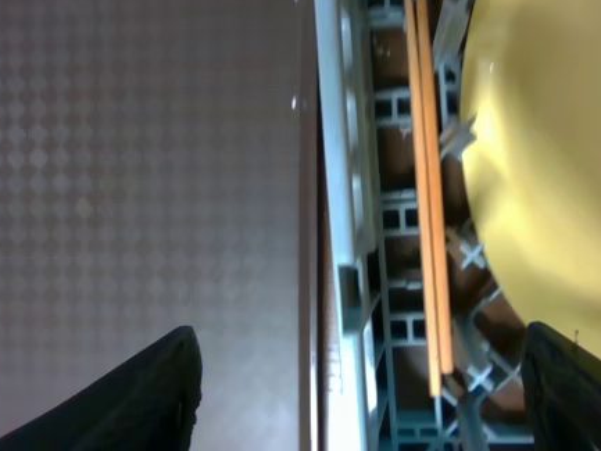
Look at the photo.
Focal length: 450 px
Am I supposed to move up or down in my camera frame to point at the dishwasher rack at <356, 117>?

up

To get my fingers lined up with the brown tray at <107, 160>, which way and how far do I move sideways? In millimeters, please. Number only. Count right as positive.

-169

Give the distance from the end effector fingertips to the chopsticks at <429, 172>. In millimeters, please. Number only.

180

What's the approach distance from the fingertips to the dishwasher rack at <356, 117>? In millimeters, please. Number only.

125

Given the gripper's current pointing direction, how far ahead of the fingertips is the brown tray at <107, 160>? In millimeters, please. Number only.

217

